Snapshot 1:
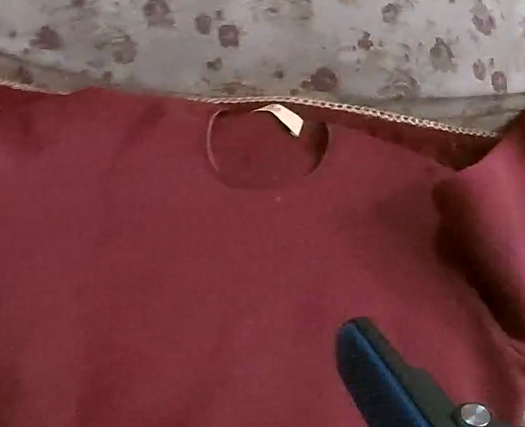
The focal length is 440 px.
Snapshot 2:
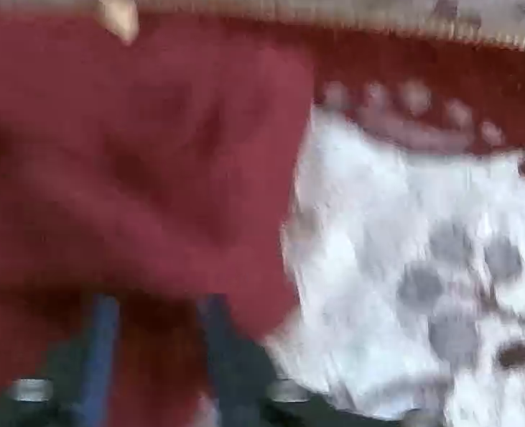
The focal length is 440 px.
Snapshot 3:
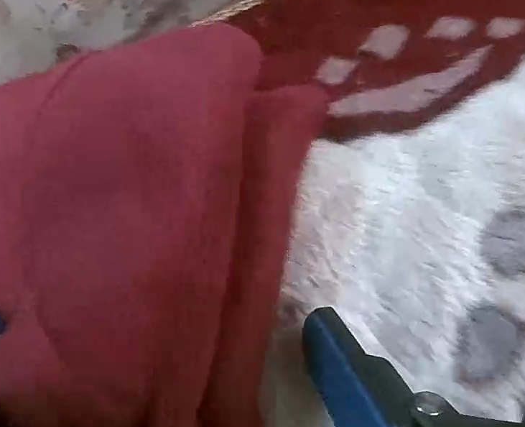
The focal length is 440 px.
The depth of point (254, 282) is 13.0cm.
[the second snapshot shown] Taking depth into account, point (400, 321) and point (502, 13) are 27.3cm apart.
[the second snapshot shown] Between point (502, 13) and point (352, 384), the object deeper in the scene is point (502, 13).
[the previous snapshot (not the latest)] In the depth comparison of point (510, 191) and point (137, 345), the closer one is point (137, 345).
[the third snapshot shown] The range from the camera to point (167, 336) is 10.8cm.
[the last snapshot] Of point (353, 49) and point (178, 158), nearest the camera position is point (178, 158).
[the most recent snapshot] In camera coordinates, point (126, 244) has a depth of 11.7cm.
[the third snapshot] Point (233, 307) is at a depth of 12.5cm.
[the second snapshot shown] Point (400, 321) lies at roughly 16.9cm from the camera.
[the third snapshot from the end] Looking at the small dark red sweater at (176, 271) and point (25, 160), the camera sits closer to the small dark red sweater at (176, 271).
